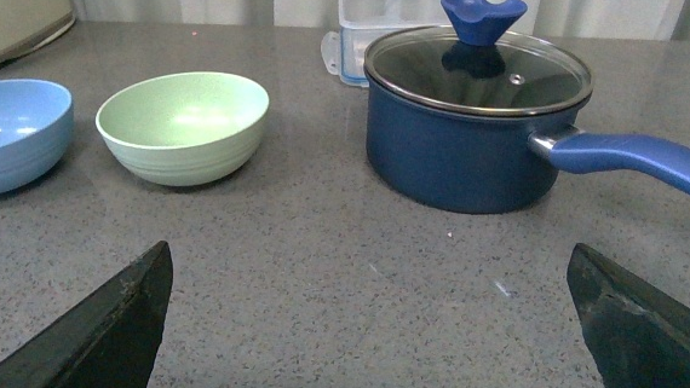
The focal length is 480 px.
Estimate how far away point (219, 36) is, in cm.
71.2
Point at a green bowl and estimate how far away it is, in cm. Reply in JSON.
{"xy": [184, 128], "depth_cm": 42.7}
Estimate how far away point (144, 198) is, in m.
0.368
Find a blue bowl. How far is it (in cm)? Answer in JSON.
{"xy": [1, 132], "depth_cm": 42.4}
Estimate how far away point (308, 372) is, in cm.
24.1
